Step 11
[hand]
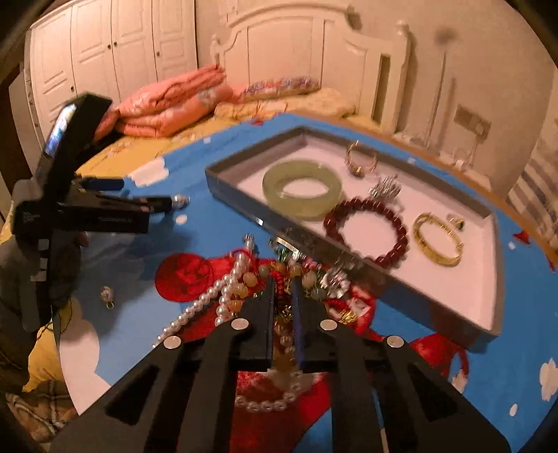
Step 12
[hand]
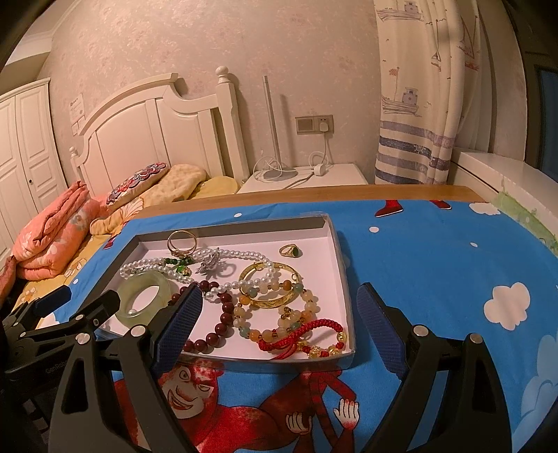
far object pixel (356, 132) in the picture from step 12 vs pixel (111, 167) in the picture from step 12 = pixel (111, 167) in the picture from step 12
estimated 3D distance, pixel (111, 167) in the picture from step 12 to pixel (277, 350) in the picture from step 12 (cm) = 161
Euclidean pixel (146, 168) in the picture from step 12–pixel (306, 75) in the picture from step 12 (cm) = 87
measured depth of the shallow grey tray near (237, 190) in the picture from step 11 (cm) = 18
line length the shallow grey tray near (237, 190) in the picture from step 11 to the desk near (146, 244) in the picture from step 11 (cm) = 10
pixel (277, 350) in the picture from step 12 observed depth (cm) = 15
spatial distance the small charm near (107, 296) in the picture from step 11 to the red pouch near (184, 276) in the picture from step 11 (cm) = 7
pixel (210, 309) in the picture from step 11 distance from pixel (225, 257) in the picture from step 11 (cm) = 5
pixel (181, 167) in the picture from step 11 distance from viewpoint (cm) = 27
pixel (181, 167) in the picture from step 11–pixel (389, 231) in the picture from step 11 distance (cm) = 27
